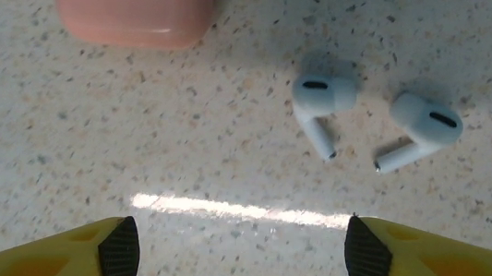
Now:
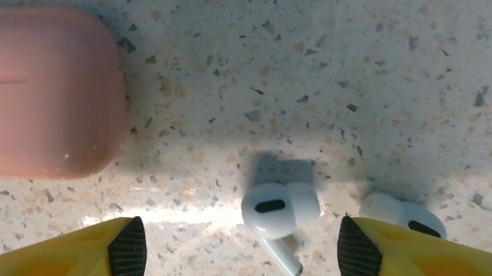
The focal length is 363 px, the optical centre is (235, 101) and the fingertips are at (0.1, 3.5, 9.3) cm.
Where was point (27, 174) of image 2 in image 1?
[138, 38]
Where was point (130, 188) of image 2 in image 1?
[205, 75]
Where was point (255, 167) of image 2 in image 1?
[306, 65]
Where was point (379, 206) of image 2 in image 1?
[406, 101]
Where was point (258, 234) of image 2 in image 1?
[302, 117]
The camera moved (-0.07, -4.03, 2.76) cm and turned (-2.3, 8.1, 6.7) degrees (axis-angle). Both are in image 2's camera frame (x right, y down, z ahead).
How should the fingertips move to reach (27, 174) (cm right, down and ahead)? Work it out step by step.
Match in image 1: (138, 38)
Lens distortion: small
With the camera's turn undone = (138, 38) rotated by (2.3, -8.1, -6.7) degrees = (71, 35)
Disparity in y = 35 - 174 = -139 px
Pixels from centre = 35 - 101 = -66 px
Depth = (focal length * move down - pixels from centre * move ahead) / disparity = (363 * (-4.03) - (-66) * 2.76) / (-139) = (-1462.89 - (-182.16)) / (-139) = -1280.73 / (-139) = 9.2 cm
Right of the camera = (x - centre x) * depth / focal length = (27 - 235) * 9.2 / 363 = -5.3 cm
Down from the camera = (y - centre y) * depth / focal length = (174 - 101) * 9.2 / 363 = 1.9 cm
Offset = (right, down, depth) - fingertips = (-5.3, 1.9, 9.2) - (0.1, 3.5, 9.3) = (-5.4, -1.6, -0.1) cm
Between the fingers? no
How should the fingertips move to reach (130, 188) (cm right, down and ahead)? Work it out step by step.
Match in image 1: (205, 75)
Lens distortion: small
With the camera's turn undone = (205, 75) rotated by (2.3, -8.1, -6.7) degrees = (148, 66)
Disparity in y = 66 - 188 = -122 px
Pixels from centre = 66 - 101 = -35 px
Depth = (focal length * move down - pixels from centre * move ahead) / disparity = (363 * (-4.03) - (-35) * 2.76) / (-122) = (-1462.89 - (-96.6)) / (-122) = -1366.29 / (-122) = 11.2 cm
Right of the camera = (x - centre x) * depth / focal length = (130 - 235) * 11.2 / 363 = -3.2 cm
Down from the camera = (y - centre y) * depth / focal length = (188 - 101) * 11.2 / 363 = 2.7 cm
Offset = (right, down, depth) - fingertips = (-3.2, 2.7, 11.2) - (0.1, 3.5, 9.3) = (-3.3, -0.8, 1.9) cm
Between the fingers? no
